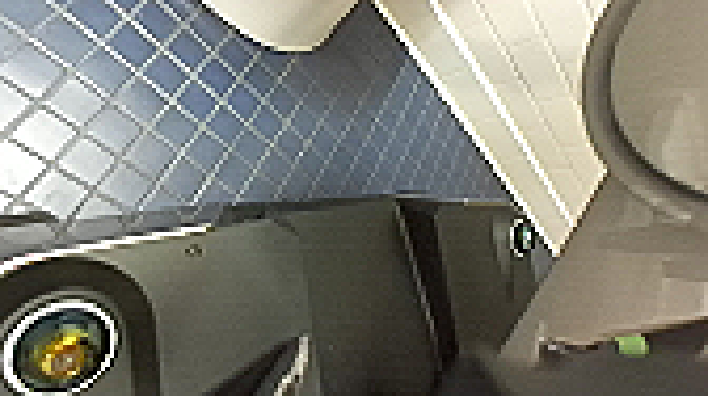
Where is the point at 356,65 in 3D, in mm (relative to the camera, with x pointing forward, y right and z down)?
(773, 14, -293)

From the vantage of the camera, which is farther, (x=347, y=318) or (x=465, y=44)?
(x=465, y=44)

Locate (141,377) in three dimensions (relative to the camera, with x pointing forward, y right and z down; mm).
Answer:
(235, -130, 106)

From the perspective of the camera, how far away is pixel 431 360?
441 millimetres

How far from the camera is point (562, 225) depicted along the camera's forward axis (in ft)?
3.922

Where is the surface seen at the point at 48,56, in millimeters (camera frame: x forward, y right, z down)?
(450, -361, -182)

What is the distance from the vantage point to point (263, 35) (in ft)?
1.997

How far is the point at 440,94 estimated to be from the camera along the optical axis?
95.4cm

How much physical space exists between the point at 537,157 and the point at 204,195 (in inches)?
33.89

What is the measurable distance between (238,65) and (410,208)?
0.367 metres

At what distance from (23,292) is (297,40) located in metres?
0.548

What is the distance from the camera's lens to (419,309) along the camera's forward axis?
1.487 feet

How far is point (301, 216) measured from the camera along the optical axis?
0.397 m

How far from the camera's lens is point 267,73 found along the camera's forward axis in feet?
2.096

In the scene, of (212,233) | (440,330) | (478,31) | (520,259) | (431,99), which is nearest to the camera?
(212,233)

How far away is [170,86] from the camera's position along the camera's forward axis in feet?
1.760

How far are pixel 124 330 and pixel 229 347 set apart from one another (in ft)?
0.241

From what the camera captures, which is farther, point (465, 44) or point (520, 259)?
point (465, 44)

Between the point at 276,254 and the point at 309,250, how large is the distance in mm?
73

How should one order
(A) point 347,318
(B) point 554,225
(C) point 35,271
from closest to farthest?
(C) point 35,271
(A) point 347,318
(B) point 554,225

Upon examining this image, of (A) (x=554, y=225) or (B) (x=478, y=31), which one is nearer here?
(B) (x=478, y=31)

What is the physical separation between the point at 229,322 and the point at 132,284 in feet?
0.237

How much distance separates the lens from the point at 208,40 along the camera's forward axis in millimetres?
577
